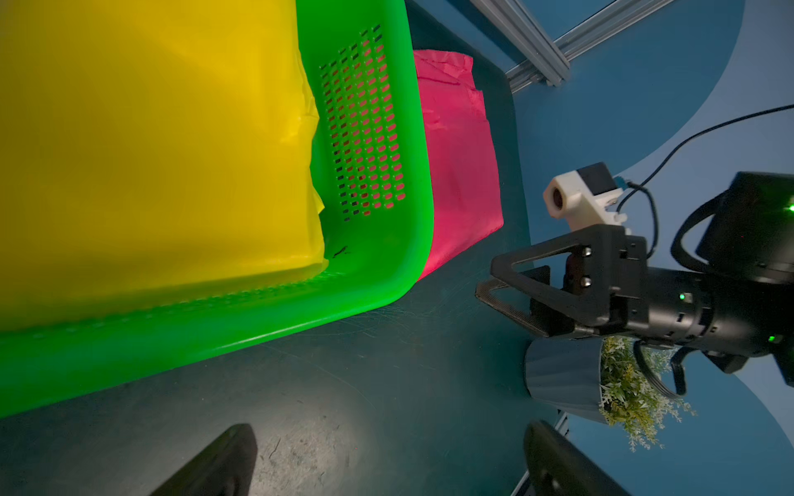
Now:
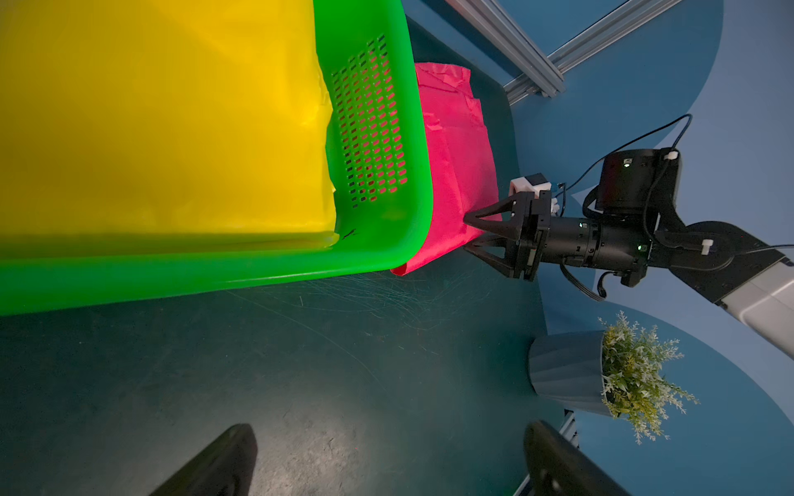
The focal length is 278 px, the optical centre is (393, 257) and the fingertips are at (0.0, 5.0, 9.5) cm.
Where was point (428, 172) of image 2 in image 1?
[428, 183]
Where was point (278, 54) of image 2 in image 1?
[254, 60]
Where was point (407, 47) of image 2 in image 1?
[407, 41]
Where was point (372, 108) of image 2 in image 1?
[366, 110]
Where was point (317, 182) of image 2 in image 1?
[301, 210]
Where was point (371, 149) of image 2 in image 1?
[364, 157]
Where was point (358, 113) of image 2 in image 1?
[350, 114]
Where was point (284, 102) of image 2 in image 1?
[262, 117]
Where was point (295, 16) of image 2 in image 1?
[273, 9]
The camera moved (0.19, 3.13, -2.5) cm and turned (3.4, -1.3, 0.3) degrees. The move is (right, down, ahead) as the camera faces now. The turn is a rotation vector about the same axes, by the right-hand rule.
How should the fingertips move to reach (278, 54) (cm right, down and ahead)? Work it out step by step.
Same point in image 1: (254, 60)
Lens distortion: small, but non-square pixels can throw off triangulation
Depth ≈ 17.5 cm
Right of the camera ≈ -7.2 cm
Down from the camera ≈ -12.0 cm
From the fingertips = (right, down, depth) − fingertips = (-7.2, -12.0, 17.5) − (0.0, 5.0, 9.5) = (-7.2, -17.0, 8.0) cm
Is that point where the fingertips would close? no
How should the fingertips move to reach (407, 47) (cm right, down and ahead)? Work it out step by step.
Same point in image 1: (407, 41)
Lens distortion: small, but non-square pixels can throw off triangulation
Depth ≈ 23.9 cm
Right of the camera ≈ 1.3 cm
Down from the camera ≈ -17.0 cm
From the fingertips = (right, down, depth) − fingertips = (1.3, -17.0, 23.9) − (0.0, 5.0, 9.5) = (1.3, -22.0, 14.4) cm
Is that point where the fingertips would close? no
